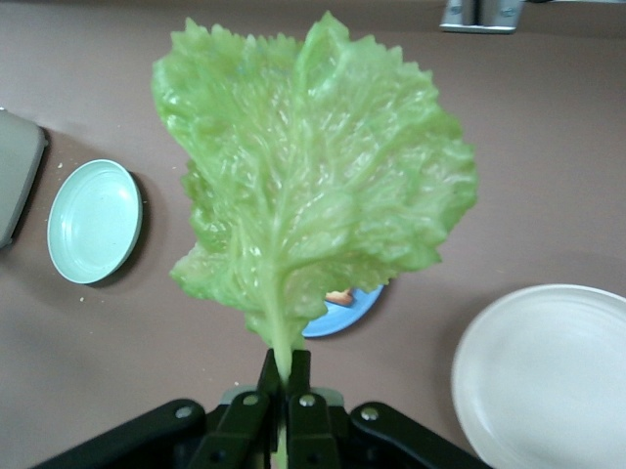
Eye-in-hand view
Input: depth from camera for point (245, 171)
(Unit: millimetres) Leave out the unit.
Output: 126
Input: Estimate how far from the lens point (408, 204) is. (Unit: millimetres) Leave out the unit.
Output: 137
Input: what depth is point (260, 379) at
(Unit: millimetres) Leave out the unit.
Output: 135
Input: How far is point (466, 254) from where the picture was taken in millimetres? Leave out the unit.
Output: 409
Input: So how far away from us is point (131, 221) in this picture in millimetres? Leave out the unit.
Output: 567
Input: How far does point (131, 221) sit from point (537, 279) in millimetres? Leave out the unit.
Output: 539
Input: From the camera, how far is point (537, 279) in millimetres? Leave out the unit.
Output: 381
